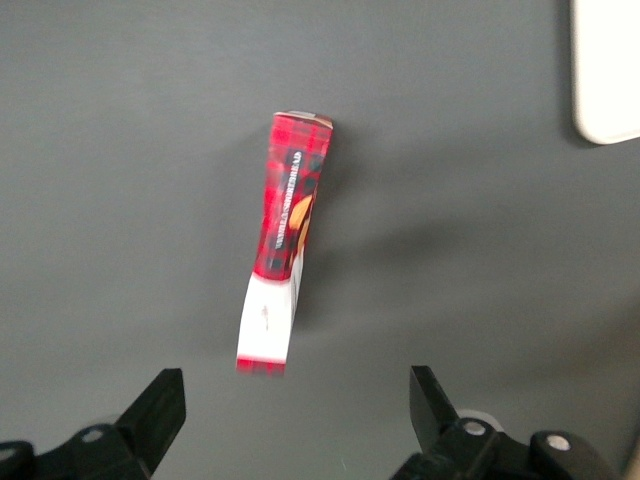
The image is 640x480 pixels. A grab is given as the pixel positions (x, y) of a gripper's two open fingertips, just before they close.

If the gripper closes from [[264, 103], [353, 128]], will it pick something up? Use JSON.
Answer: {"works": false, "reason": "off_balance"}

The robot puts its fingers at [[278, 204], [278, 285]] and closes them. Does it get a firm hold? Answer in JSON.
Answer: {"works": false, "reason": "too_narrow"}

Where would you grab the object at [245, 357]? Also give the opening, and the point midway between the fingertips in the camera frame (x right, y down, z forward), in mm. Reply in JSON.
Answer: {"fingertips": [[246, 240], [310, 252]], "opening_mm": 52, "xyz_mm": [-36, 1, 316]}

